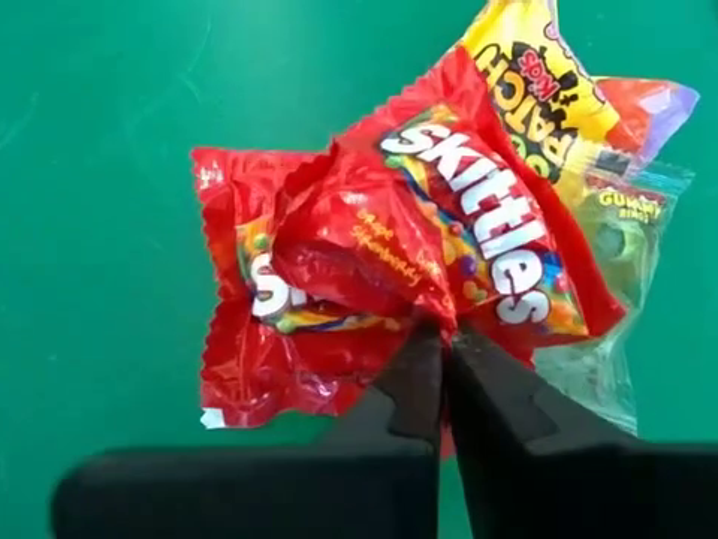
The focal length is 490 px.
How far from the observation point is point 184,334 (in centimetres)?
12.4

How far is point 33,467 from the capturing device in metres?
0.12

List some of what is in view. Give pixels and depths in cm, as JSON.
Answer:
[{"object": "yellow Sour Patch packet", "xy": [534, 68], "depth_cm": 12.0}]

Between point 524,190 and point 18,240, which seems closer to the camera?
point 524,190

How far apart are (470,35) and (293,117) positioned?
5.3 centimetres

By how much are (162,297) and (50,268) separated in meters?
0.03

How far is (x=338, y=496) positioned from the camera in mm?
35

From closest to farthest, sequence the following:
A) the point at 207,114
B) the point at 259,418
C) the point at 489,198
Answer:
1. the point at 489,198
2. the point at 259,418
3. the point at 207,114

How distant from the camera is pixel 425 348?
8.9cm

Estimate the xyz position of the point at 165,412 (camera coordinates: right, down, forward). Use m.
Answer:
(-0.046, 0.034, 0.120)

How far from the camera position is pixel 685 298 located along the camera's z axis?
137 mm

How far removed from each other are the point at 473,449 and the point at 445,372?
0.048ft

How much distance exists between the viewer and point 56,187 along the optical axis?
130mm

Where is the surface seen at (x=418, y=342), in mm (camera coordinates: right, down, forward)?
(11, 14, 92)

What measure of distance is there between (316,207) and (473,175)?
0.107 ft

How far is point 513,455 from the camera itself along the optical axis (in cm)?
6.0

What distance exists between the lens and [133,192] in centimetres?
13.2

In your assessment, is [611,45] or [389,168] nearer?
[389,168]
